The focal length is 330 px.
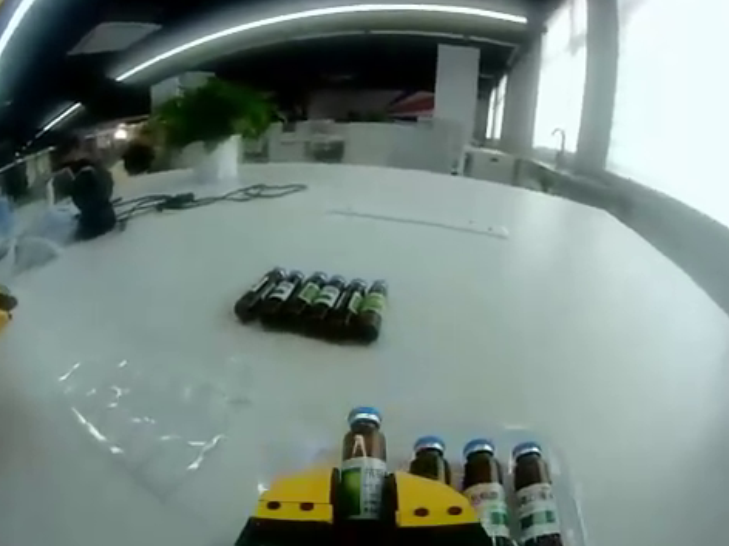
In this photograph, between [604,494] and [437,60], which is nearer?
[604,494]

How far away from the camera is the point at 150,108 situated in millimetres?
4334

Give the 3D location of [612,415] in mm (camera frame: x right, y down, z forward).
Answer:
(173, 93, 161)

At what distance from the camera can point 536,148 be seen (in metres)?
3.354

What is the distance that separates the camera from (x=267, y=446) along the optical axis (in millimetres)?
148

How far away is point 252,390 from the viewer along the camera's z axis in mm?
183

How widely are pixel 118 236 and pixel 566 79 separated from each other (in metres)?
3.522

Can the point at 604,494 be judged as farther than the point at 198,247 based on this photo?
No

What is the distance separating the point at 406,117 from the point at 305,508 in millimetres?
5572

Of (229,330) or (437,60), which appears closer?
(229,330)

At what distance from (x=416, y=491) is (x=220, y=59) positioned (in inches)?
237.94

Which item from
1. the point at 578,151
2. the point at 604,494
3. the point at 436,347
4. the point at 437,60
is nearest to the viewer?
the point at 604,494

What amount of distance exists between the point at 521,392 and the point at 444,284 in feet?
0.492

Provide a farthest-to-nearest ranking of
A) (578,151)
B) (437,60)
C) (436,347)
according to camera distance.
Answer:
1. (437,60)
2. (578,151)
3. (436,347)

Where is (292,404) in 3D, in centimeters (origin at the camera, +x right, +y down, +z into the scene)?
(-4.2, 7.6, 17.5)

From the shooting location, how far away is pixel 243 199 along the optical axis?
63.3cm

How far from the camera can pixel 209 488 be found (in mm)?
120

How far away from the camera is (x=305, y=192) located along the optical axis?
67.8cm

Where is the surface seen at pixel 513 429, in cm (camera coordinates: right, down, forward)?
(8.7, 8.9, 15.9)

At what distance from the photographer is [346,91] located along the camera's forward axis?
15.820 ft

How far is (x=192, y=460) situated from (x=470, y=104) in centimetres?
559.9

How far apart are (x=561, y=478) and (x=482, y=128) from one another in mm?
5739

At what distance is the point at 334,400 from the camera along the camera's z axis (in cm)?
18.0
